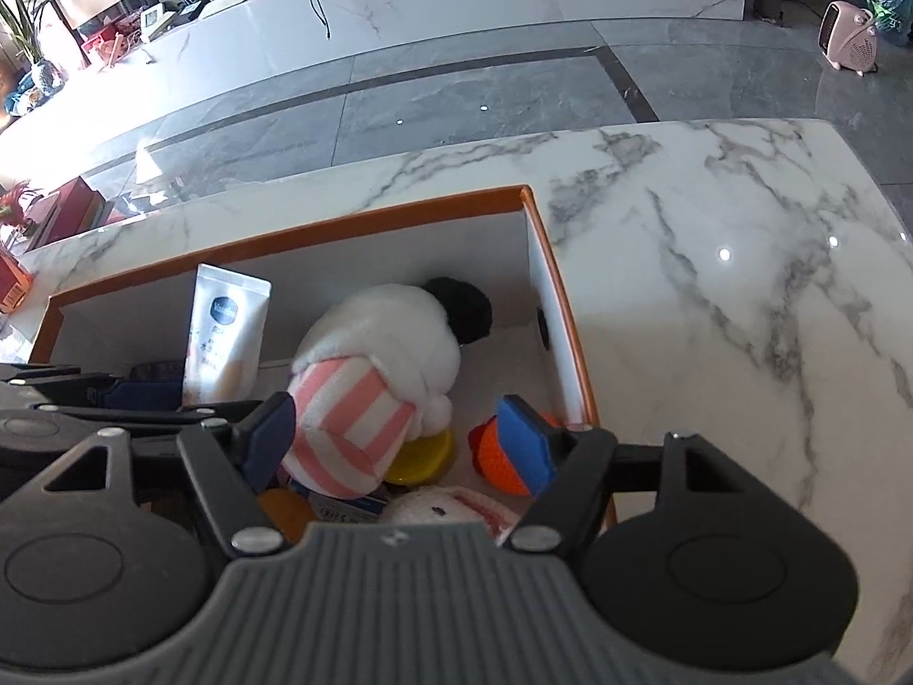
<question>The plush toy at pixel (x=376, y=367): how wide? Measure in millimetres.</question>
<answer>75 millimetres</answer>
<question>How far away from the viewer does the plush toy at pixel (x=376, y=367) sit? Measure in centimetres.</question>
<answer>19.2 centimetres</answer>
